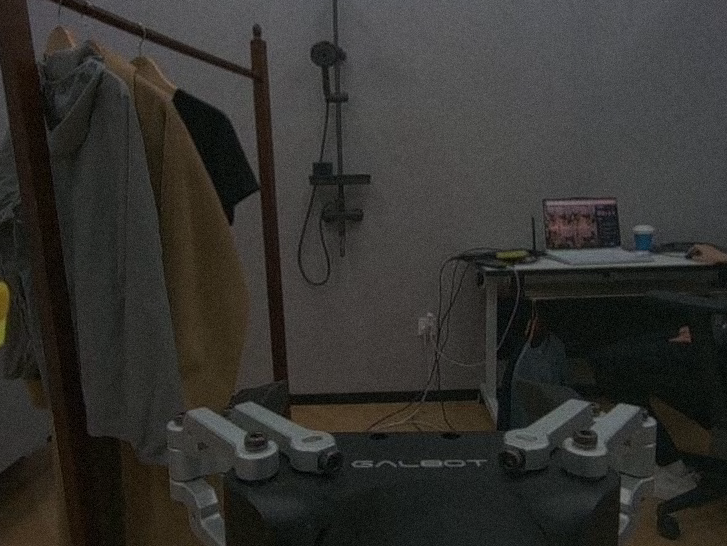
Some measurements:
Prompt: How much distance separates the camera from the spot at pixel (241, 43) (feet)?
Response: Roughly 6.0ft.

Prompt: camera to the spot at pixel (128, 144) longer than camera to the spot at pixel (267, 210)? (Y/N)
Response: N.

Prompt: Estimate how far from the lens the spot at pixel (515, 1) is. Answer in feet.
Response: Roughly 5.9ft.

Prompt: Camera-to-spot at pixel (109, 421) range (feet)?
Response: Roughly 2.4ft.

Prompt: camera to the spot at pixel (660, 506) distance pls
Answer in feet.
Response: Roughly 4.2ft.

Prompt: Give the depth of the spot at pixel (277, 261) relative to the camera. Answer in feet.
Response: Roughly 4.6ft.

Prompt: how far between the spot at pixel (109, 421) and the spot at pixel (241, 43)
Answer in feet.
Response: Roughly 5.4ft.

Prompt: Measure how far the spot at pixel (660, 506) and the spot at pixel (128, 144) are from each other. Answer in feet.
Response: Roughly 5.3ft.

